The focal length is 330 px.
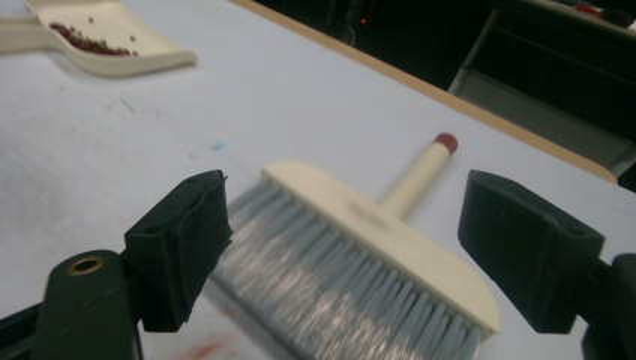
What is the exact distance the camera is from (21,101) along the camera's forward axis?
0.241 m

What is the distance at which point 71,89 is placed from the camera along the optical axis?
0.865ft

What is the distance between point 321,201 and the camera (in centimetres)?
20.1

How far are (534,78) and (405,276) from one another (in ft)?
5.001

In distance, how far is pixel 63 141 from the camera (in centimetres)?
22.0

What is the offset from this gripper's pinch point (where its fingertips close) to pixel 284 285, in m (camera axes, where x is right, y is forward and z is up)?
(-0.026, 0.053, -0.047)

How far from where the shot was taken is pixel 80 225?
0.582 feet

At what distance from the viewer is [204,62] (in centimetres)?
35.0

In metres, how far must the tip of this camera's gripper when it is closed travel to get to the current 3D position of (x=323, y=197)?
0.092

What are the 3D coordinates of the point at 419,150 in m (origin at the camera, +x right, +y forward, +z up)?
(0.098, 0.314, 0.028)

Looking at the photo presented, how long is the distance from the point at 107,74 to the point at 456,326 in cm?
32.9

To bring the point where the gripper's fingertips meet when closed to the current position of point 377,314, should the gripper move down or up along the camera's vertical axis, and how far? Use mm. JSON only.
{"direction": "down", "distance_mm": 61}

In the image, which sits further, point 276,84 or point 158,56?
point 276,84

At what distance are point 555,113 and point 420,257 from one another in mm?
1543

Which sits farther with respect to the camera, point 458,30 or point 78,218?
point 458,30

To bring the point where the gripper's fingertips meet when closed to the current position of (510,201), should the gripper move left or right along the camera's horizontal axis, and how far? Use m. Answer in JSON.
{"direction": "right", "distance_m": 0.038}

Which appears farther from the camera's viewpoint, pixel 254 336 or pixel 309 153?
pixel 309 153

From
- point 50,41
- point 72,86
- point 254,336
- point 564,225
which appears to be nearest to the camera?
point 564,225

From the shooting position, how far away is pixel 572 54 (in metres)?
1.230

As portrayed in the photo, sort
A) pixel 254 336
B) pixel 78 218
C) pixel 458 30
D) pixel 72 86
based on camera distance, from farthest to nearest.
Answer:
1. pixel 458 30
2. pixel 72 86
3. pixel 78 218
4. pixel 254 336

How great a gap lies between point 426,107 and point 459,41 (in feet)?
4.275

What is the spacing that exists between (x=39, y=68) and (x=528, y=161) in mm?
474

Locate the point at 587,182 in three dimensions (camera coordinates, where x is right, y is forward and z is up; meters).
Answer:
(0.283, 0.339, -0.003)

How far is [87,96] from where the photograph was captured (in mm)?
262

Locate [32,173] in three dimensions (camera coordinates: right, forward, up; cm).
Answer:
(-17.2, 19.5, 0.4)

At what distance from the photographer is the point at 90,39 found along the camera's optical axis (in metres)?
0.321

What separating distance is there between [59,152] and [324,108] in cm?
22.1
